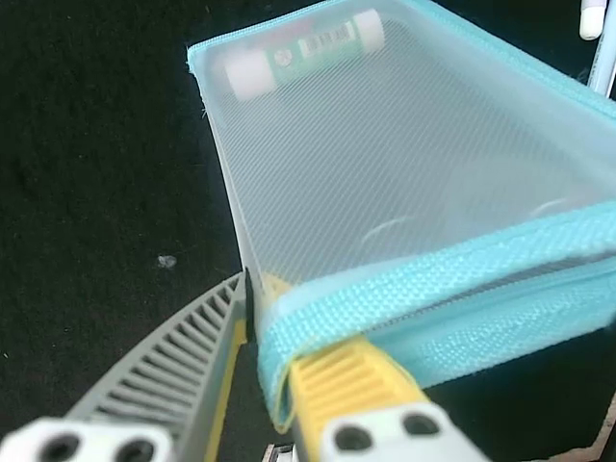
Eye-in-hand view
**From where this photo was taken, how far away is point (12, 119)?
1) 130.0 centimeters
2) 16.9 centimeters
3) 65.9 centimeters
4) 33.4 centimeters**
4

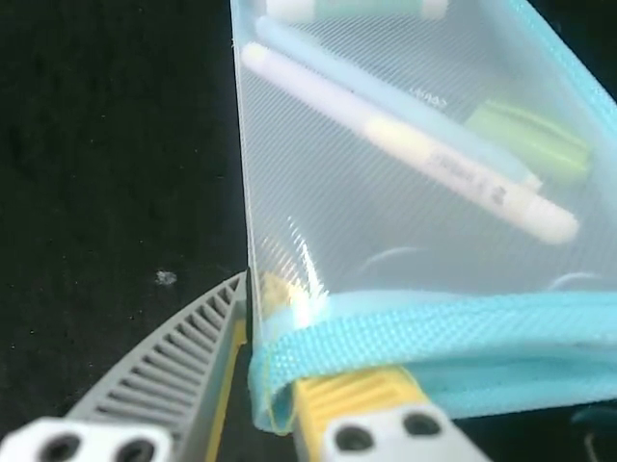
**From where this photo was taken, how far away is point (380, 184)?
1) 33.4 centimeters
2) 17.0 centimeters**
2

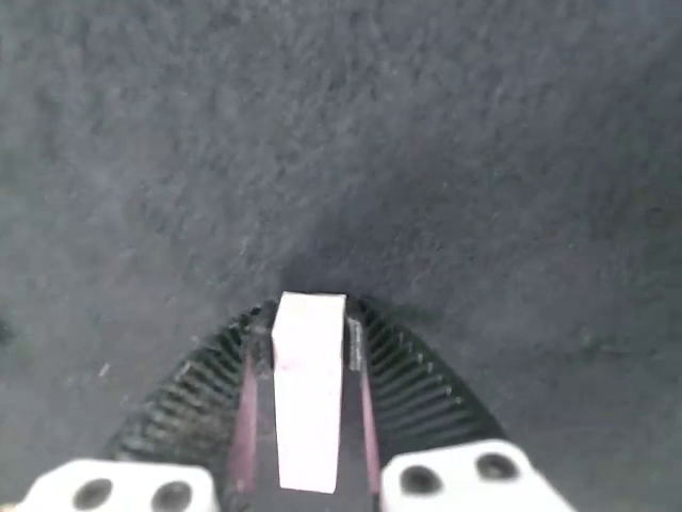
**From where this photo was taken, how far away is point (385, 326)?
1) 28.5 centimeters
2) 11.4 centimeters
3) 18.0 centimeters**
2

